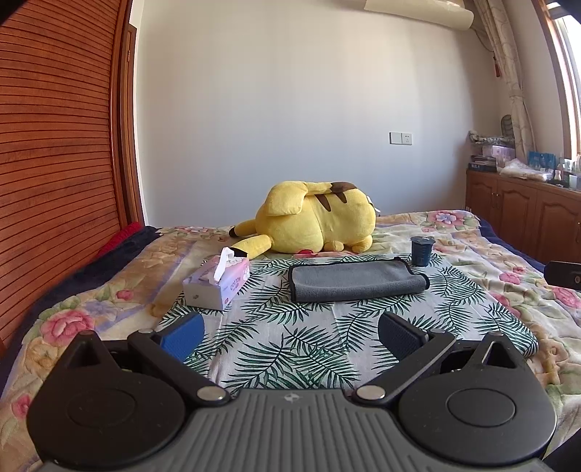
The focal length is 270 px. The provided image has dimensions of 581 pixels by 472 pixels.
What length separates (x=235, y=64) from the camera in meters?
1.440

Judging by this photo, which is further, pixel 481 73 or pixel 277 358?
pixel 481 73

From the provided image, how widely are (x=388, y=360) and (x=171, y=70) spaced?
80.39 inches

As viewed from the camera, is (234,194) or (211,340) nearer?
(211,340)

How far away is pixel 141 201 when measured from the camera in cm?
171.5

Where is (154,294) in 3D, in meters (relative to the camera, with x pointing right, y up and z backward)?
(-0.317, -0.099, -0.556)

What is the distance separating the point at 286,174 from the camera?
1.708 meters

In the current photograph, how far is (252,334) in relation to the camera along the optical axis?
39.6cm

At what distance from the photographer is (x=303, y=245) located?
2.570 feet

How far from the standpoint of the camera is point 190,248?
0.822m

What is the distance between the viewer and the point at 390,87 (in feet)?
4.877

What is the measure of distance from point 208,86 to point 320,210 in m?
1.355

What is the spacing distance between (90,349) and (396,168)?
188.1 centimetres

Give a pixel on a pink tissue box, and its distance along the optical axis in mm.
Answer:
(218, 281), 472 mm

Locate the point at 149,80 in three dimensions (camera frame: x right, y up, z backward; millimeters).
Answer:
(-1035, 1235, -1451)

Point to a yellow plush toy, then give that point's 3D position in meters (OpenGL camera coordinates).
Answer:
(312, 222), at (0.058, 0.086, -0.789)

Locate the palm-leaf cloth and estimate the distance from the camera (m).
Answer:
[291, 338], 0.398 m

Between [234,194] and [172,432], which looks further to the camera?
[234,194]

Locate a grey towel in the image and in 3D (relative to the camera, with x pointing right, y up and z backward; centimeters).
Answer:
(354, 281), at (12.6, -6.3, -54.3)

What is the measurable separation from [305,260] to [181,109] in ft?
4.977

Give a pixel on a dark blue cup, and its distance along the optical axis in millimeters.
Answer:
[421, 251], 615 millimeters

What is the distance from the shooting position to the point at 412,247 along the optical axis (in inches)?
24.98
